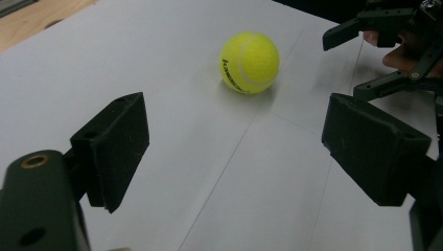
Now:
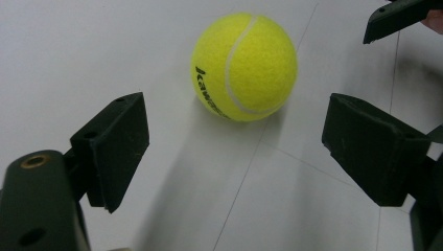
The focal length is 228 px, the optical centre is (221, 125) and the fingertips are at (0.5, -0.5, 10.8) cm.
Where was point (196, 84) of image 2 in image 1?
[222, 69]
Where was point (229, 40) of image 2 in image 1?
[240, 43]
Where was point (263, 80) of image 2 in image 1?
[259, 64]
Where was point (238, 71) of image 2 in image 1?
[245, 59]
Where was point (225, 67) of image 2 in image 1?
[238, 57]
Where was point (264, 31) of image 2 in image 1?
[259, 40]
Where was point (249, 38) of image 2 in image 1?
[251, 42]
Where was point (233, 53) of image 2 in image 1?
[243, 50]
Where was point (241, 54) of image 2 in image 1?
[247, 50]
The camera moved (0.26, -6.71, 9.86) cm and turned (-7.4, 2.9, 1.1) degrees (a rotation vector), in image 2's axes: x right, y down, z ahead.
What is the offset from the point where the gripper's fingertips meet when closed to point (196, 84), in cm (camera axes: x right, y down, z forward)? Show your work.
Same point in image 1: (222, 69)
Lens distortion: small
Corrected for the turn = (222, 69) rotated by (7.4, -2.9, -1.1) degrees = (209, 37)
Parallax in y = 37 - 84 = -47 px
Pixels from centre = 37 - 125 = -88 px
Depth = (focal length * move down - pixels from centre * move ahead) / parallax = (228 * (-6.71) - (-88) * 9.86) / (-47) = (-1529.88 - (-867.68)) / (-47) = -662.2 / (-47) = 14.1 cm
Right of the camera = (x - centre x) * depth / focal length = (196 - 221) * 14.1 / 228 = -1.5 cm
Down from the camera = (y - centre y) * depth / focal length = (84 - 125) * 14.1 / 228 = -2.5 cm
From the fingertips = (right, down, depth) - fingertips = (-1.5, -2.5, 14.1) - (0.5, -0.5, 10.8) = (-2.0, -2.0, 3.3) cm
If I closed now, would that point be between the fingertips? no
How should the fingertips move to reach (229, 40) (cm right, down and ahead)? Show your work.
Same point in image 1: (240, 43)
Lens distortion: small
Corrected for the turn = (240, 43) rotated by (7.4, -2.9, -1.1) degrees = (227, 8)
Parallax in y = 8 - 40 = -32 px
Pixels from centre = 8 - 125 = -117 px
Depth = (focal length * move down - pixels from centre * move ahead) / parallax = (228 * (-6.71) - (-117) * 9.86) / (-32) = (-1529.88 - (-1153.62)) / (-32) = -376.26 / (-32) = 11.8 cm
Right of the camera = (x - centre x) * depth / focal length = (229 - 221) * 11.8 / 228 = 0.4 cm
Down from the camera = (y - centre y) * depth / focal length = (40 - 125) * 11.8 / 228 = -4.4 cm
From the fingertips = (right, down, depth) - fingertips = (0.4, -4.4, 11.8) - (0.5, -0.5, 10.8) = (-0.1, -3.9, 1.0) cm
If I closed now, would that point be between the fingertips? no
